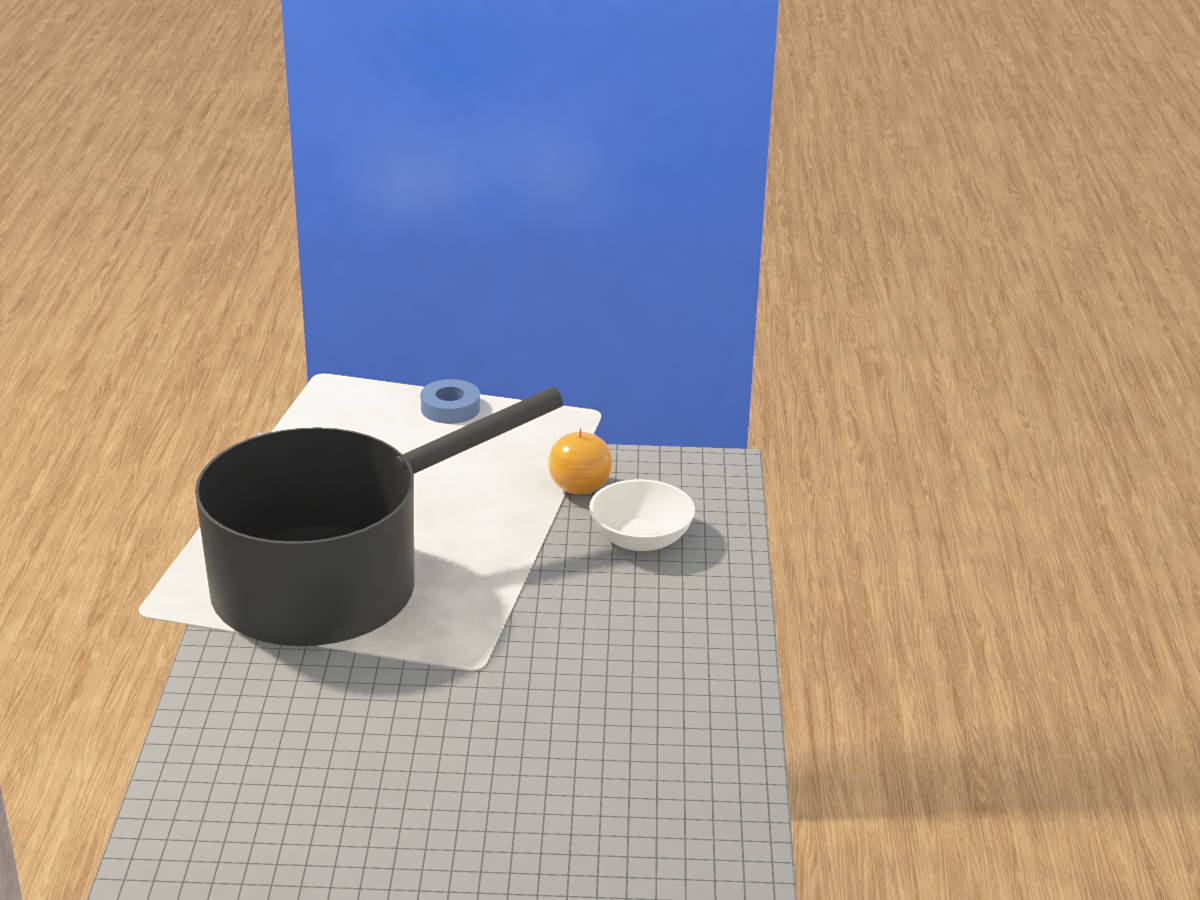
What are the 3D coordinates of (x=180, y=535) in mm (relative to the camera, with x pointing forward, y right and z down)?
(3392, -754, 154)

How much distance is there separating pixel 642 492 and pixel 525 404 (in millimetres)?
168

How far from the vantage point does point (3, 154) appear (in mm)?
4859

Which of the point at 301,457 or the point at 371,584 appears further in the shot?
the point at 301,457

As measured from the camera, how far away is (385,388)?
6.970ft

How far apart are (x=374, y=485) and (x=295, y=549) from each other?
0.625ft

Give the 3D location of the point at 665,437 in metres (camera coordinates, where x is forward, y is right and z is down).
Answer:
(2.440, 0.085, -0.016)

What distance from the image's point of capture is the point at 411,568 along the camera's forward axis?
1771 mm

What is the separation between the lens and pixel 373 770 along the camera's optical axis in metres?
1.58

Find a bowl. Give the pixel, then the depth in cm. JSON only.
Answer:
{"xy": [642, 514], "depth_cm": 190.6}

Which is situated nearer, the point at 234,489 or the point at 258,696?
the point at 258,696

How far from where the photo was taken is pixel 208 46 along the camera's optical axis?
5.58 metres

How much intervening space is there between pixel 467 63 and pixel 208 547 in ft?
2.44

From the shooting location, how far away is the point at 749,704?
1662 millimetres

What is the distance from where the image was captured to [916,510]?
3.51 metres

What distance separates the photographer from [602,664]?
1.71 m

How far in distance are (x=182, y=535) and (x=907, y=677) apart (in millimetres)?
1308
